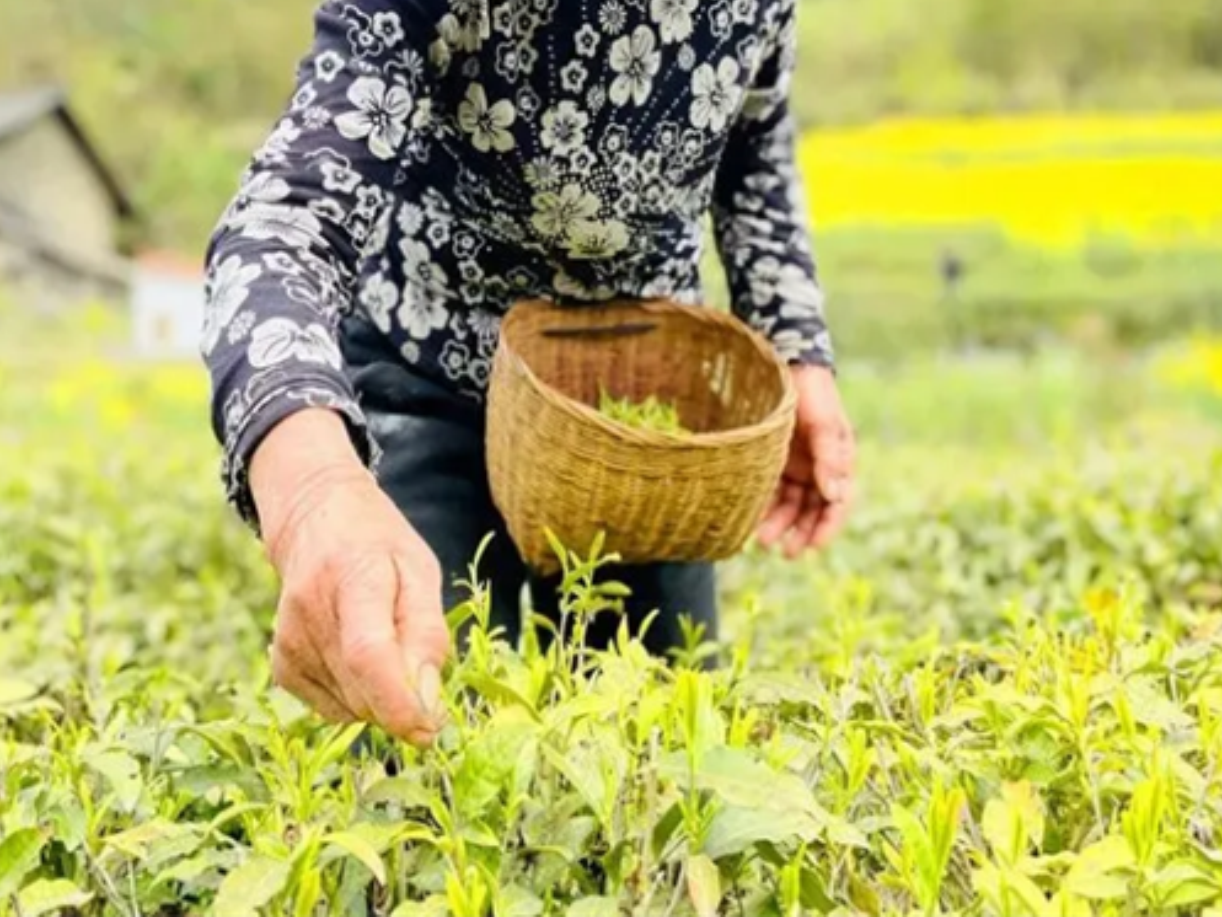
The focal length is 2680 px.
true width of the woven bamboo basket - 0.28 meters.
